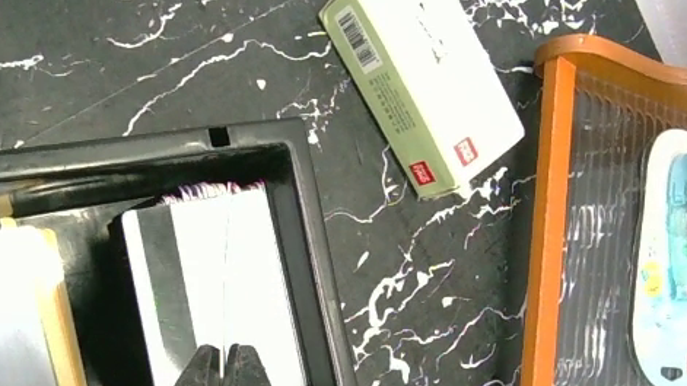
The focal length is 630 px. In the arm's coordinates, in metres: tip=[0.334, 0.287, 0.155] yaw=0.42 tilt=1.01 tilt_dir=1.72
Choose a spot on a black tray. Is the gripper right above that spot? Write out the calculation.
Black tray: pixel (99, 175)
Going straight down, the gripper lands at: (142, 351)
Error right in the image: about -0.018 m
Error up in the image: about 0.058 m
Image right, in the arm's axes = (cos(yaw), sin(yaw)) = (cos(0.42), sin(0.42)) = (0.913, 0.408)
Image up, in the arm's axes = (-sin(yaw), cos(yaw)) = (-0.408, 0.913)
Move = error right * image right + error up * image up = -0.018 * (0.913, 0.408) + 0.058 * (-0.408, 0.913) = (-0.040, 0.046) m
Goal = tip + move = (0.334, 0.287) + (-0.040, 0.046) = (0.294, 0.333) m
Distance to move = sqrt((-0.040)^2 + 0.046^2) = 0.061 m
Lined up (within 0.02 m)? 0.061 >= 0.02, so no
